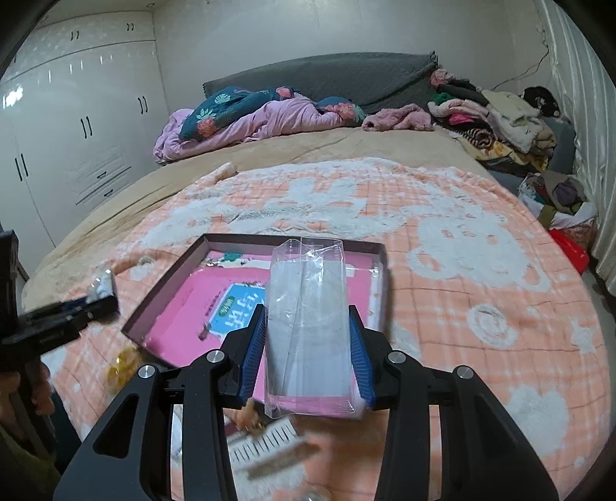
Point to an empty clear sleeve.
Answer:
(308, 308)

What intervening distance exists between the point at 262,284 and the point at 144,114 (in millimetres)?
2845

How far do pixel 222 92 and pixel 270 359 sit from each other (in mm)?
1759

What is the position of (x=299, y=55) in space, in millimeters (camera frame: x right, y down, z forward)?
(-60, -1785, 1584)

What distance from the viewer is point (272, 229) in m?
0.44

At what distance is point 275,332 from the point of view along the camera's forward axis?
0.11 m

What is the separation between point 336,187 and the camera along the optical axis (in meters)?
0.56

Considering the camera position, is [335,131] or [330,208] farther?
[335,131]

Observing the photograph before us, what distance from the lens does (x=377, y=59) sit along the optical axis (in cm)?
137.5

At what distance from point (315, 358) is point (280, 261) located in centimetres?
5.9

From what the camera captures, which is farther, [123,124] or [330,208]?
[123,124]

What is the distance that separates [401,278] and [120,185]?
2617 millimetres

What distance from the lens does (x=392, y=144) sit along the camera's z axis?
889mm

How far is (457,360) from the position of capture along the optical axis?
0.614 ft

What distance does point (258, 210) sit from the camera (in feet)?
1.67

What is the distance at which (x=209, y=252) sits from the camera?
40.4 cm

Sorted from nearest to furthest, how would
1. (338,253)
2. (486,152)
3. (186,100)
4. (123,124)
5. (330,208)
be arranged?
(338,253), (330,208), (486,152), (123,124), (186,100)

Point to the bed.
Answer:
(481, 269)

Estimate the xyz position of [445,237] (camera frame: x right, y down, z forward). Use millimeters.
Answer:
(239, -27, 354)
